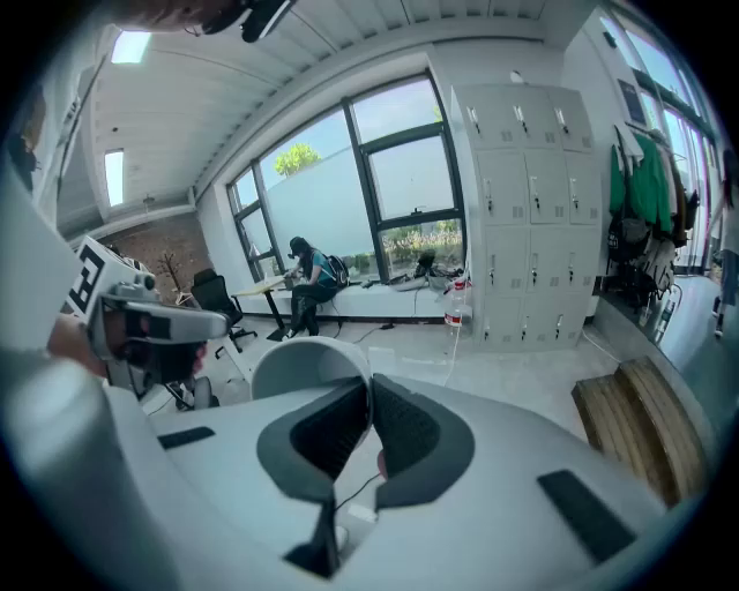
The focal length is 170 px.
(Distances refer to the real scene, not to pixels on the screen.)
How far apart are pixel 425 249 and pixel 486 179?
101.3 cm

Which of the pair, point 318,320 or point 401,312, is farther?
point 318,320

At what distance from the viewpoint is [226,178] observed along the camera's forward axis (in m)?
2.044

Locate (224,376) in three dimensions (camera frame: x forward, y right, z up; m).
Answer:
(1.445, -1.570, -0.909)

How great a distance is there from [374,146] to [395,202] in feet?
2.044

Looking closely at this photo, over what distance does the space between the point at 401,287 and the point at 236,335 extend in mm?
2329

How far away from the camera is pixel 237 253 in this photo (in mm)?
2612

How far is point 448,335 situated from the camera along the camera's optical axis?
4.969 ft

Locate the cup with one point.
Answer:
(303, 368)

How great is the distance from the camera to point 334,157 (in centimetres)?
163.2

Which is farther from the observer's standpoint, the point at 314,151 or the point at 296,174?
the point at 296,174

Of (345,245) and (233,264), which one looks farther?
(233,264)

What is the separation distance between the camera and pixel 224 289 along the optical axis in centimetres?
207.3

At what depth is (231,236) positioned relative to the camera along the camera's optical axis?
8.135 feet

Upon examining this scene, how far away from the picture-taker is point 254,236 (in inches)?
101.05

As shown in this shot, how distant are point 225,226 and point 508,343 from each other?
4.037 metres

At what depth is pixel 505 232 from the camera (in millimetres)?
854

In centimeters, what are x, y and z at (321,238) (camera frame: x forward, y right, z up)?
(209.6, -61.2, 68.8)
